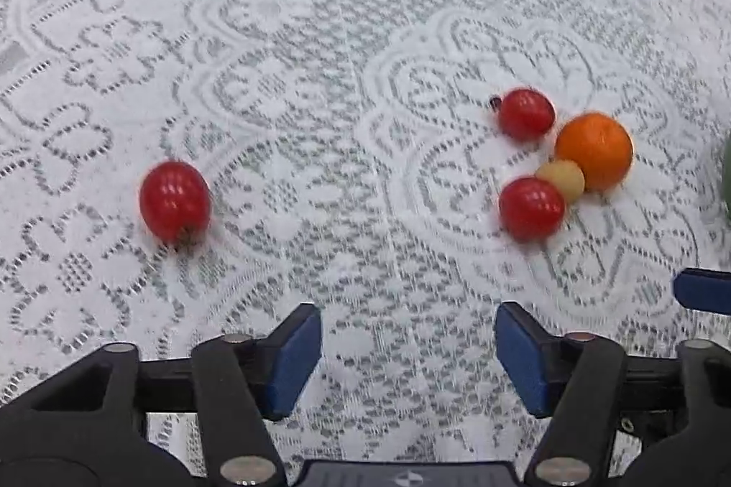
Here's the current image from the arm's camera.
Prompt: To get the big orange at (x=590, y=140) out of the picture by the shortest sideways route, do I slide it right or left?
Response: Right

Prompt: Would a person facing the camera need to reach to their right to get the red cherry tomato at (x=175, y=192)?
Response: Yes

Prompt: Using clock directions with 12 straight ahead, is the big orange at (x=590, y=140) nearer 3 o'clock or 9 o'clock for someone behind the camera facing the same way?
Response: 3 o'clock

